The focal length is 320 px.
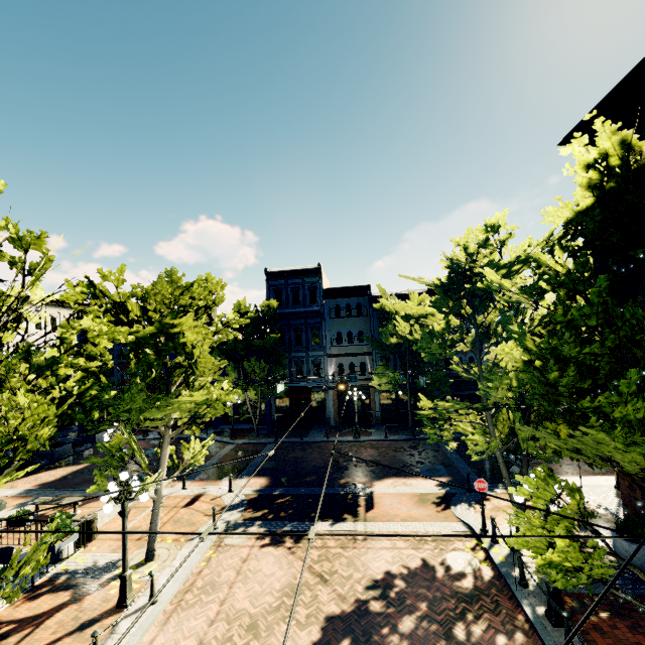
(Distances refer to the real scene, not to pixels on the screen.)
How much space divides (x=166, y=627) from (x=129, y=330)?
319 inches

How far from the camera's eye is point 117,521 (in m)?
14.0

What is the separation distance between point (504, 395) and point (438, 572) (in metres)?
5.89

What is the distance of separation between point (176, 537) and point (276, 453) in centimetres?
1003

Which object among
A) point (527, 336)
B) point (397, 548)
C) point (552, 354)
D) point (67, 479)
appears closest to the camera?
point (552, 354)

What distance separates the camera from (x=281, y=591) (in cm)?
966

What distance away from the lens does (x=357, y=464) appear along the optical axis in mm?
19391

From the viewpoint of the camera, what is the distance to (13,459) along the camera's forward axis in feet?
17.4

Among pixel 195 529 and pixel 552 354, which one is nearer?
pixel 552 354

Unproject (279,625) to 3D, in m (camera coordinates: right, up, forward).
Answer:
(-1.13, -7.96, 8.48)

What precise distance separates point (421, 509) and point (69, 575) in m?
13.0

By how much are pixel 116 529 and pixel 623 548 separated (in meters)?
18.0

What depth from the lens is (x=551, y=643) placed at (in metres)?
7.40

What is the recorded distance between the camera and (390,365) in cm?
2830

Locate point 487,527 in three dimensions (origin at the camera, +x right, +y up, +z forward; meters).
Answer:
(6.14, -7.64, 12.01)

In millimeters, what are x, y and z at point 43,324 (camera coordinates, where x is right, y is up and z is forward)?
(-27731, -150, 32094)

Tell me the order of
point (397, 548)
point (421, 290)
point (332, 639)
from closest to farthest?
point (332, 639)
point (397, 548)
point (421, 290)

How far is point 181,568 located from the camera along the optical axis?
10695 millimetres

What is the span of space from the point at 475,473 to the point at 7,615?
18.8 metres

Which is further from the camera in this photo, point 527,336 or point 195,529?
point 195,529

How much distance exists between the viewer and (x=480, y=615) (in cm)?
844

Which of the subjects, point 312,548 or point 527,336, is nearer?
point 527,336

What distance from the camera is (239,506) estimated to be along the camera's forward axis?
14922 millimetres
